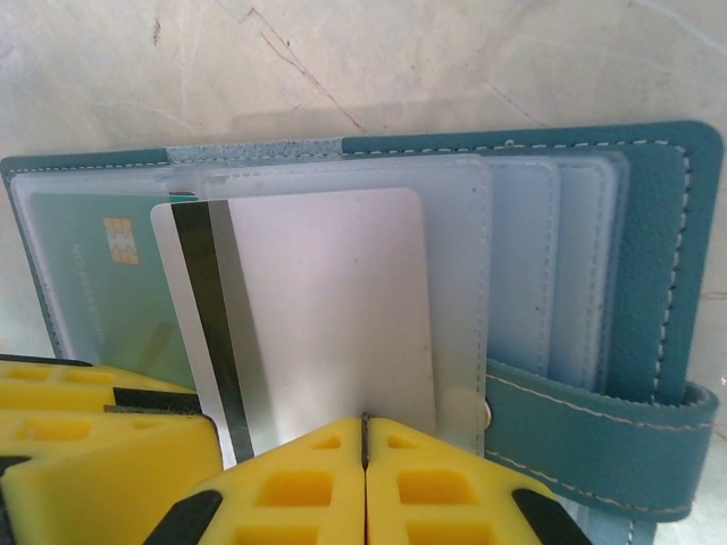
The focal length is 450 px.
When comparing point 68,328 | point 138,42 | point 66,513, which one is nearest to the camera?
point 66,513

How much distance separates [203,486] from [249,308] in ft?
0.11

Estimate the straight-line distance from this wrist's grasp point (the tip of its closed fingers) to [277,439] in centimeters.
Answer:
2.0

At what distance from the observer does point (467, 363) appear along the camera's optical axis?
79 millimetres

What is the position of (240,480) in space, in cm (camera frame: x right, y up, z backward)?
(-1.7, -3.1, -6.6)

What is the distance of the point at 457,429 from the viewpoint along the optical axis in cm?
8.3

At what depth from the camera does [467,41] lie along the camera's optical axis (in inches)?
2.83

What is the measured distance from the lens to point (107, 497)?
0.07 m

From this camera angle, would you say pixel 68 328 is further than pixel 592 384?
Yes

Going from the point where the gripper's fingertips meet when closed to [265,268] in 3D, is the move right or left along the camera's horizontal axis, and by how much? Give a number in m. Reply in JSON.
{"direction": "left", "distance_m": 0.019}

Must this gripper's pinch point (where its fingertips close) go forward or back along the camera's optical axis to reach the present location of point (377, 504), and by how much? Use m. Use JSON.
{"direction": "back", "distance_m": 0.034}

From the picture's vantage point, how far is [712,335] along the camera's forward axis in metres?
0.07

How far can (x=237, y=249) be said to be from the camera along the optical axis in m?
0.09

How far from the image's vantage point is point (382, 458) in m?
0.07

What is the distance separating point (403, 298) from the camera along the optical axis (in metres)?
0.08

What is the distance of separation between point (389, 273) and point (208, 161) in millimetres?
47

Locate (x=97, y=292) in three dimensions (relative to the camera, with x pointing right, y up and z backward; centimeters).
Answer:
(-6.6, -0.5, -11.1)

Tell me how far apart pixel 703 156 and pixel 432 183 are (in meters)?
0.04

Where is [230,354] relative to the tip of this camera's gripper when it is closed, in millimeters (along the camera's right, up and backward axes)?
(-28, 18, 0)

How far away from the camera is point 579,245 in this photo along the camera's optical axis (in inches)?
2.78

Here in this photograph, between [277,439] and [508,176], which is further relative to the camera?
[277,439]

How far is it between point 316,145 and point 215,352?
0.05 m

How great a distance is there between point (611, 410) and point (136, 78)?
113mm

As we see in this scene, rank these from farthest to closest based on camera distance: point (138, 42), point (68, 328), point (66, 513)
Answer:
point (68, 328)
point (138, 42)
point (66, 513)

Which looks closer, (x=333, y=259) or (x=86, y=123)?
(x=333, y=259)

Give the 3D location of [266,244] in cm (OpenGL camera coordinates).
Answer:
(-1.7, 0.5, -8.3)

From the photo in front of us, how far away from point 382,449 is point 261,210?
47 mm
